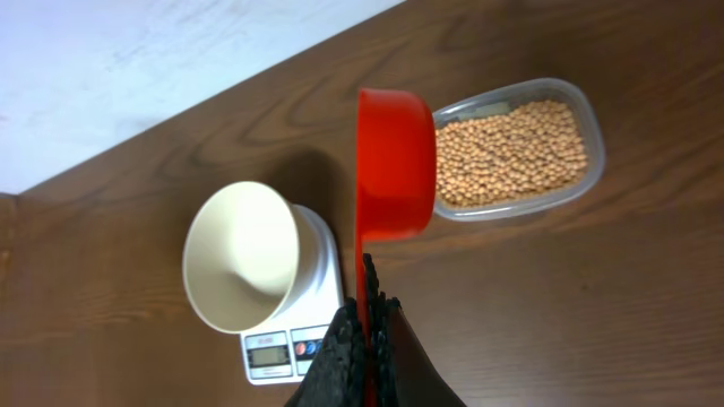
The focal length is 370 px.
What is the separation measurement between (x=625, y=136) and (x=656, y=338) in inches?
7.46

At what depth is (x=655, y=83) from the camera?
0.36 metres

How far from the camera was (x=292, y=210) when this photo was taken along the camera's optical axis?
15.48 inches

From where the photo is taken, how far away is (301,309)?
0.45 m

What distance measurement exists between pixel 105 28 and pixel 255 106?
0.21m

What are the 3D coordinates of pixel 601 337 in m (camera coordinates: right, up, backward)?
(0.224, -0.126, -0.335)

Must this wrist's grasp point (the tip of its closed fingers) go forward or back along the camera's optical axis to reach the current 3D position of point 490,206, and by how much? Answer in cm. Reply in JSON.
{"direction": "forward", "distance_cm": 23.6}

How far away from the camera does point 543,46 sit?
0.41 meters

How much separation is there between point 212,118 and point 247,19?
197mm

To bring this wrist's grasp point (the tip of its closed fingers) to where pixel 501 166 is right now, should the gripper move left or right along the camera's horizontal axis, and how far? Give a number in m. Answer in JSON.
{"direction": "right", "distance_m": 0.138}

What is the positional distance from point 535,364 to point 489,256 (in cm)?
11.2

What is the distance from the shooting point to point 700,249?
0.32 meters

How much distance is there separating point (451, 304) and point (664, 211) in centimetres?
21.7

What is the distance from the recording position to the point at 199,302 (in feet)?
1.40

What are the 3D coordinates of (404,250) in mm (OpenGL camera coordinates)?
(54, -58, -434)

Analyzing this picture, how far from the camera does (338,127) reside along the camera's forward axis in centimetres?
50.9

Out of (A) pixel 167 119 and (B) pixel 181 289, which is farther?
(A) pixel 167 119

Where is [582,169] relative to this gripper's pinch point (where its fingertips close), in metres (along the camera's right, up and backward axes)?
(0.197, 0.063, -0.226)

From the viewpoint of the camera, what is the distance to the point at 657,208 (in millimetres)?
337

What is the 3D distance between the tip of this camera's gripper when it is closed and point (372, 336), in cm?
1.5

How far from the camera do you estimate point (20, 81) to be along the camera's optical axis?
1.766 feet

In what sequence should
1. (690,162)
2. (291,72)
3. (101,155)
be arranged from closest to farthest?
(690,162)
(291,72)
(101,155)

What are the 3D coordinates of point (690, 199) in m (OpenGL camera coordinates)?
(0.300, 0.002, -0.328)

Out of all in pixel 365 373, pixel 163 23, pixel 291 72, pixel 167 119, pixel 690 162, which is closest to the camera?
pixel 365 373

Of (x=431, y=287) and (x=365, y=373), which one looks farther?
(x=431, y=287)

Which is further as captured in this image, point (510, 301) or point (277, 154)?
point (277, 154)

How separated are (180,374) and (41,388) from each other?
37.0cm
